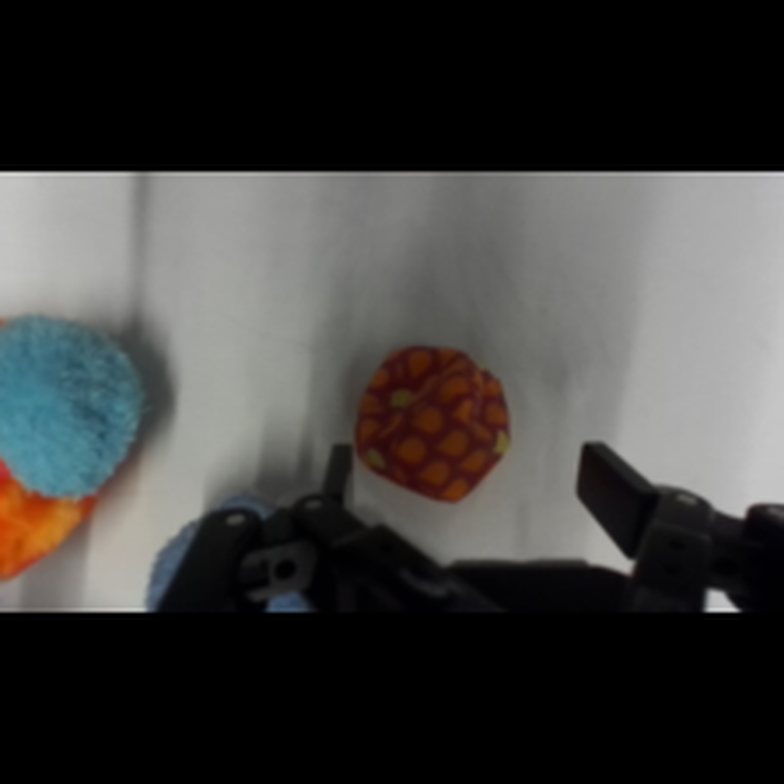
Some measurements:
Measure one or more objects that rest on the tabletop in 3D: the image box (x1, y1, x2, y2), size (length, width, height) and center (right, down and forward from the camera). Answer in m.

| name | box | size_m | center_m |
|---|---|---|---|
| orange fabric object | [357, 346, 511, 504] | [0.059, 0.057, 0.057] | [0.017, 0.011, 0.187] |

